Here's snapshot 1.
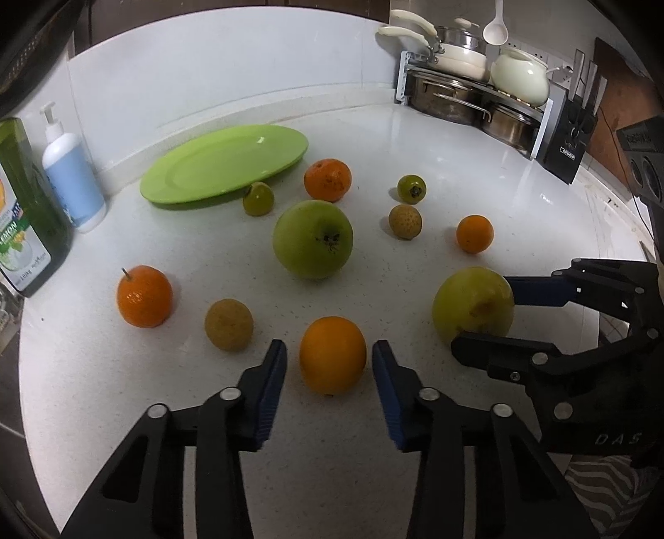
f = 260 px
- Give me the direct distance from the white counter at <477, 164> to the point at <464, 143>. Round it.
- 0.11 metres.
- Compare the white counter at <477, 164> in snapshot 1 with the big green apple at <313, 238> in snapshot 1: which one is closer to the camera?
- The big green apple.
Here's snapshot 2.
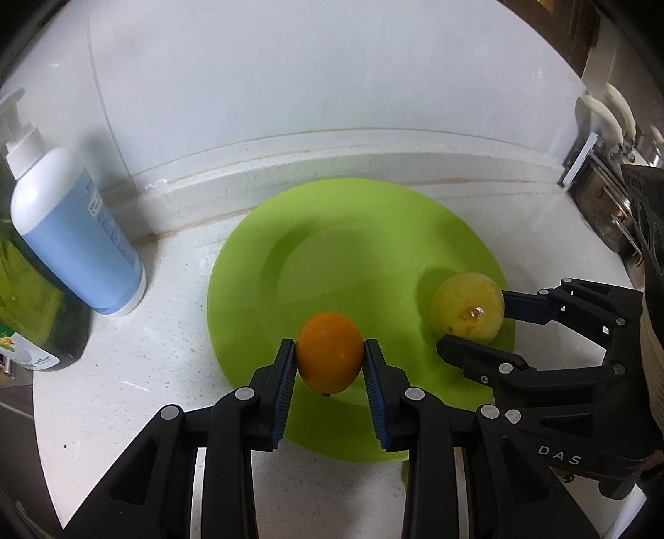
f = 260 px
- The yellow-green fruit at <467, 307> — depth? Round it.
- 0.12 metres.
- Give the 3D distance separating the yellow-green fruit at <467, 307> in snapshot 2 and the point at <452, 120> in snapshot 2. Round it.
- 0.22 metres.
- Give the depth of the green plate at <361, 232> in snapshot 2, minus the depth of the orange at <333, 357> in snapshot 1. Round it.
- 0.10 metres.
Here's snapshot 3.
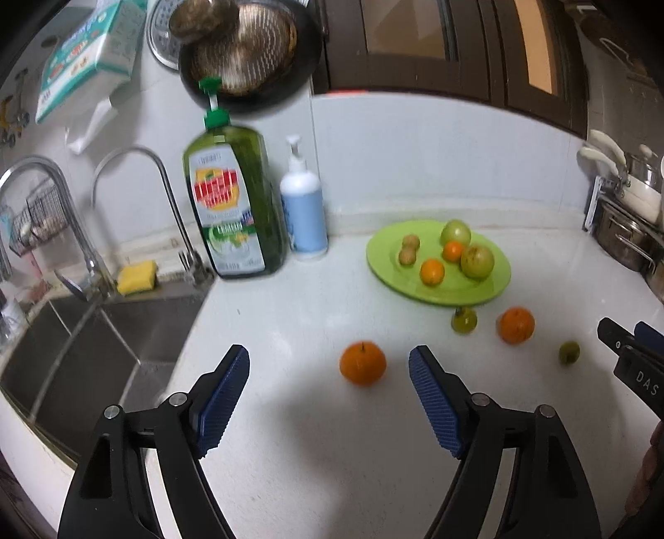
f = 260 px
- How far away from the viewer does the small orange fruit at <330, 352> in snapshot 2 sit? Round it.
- 0.10 metres.
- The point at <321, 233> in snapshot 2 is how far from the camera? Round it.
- 0.20 metres.
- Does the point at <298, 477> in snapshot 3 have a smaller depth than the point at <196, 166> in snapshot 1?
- Yep.
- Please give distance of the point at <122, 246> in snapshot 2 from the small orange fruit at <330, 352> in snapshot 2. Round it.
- 0.15 metres.
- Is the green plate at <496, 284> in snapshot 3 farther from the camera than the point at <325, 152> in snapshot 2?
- Yep.
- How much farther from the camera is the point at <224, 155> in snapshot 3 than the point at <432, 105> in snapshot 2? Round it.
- 0.06 metres.
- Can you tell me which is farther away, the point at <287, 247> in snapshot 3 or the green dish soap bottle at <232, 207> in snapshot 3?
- The point at <287, 247> in snapshot 3.
